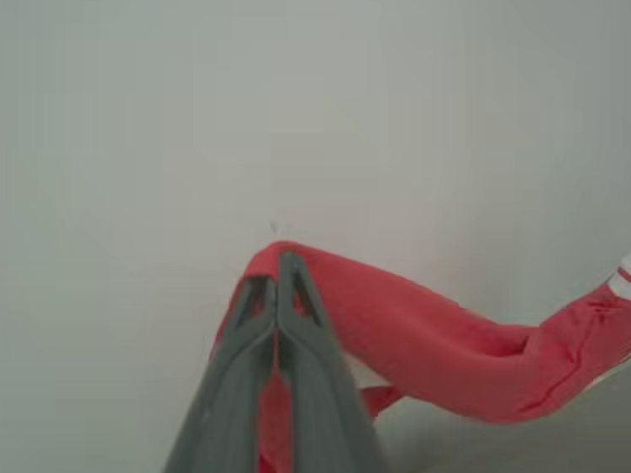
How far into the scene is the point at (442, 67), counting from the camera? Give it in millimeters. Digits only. 392
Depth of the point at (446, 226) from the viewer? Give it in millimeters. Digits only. 461
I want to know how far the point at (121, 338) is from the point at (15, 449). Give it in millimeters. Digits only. 141
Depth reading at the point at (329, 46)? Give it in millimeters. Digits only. 337
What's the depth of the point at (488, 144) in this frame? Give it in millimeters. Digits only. 463
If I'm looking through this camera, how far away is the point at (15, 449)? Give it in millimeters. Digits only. 337
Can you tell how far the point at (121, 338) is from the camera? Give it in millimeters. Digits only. 342
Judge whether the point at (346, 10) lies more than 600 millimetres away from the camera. Nope
